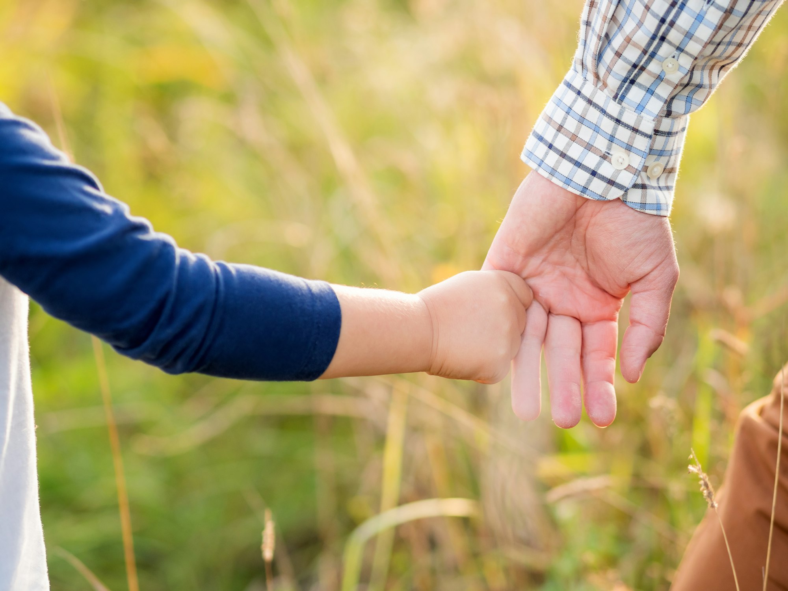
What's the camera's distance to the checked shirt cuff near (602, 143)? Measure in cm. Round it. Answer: 67 cm
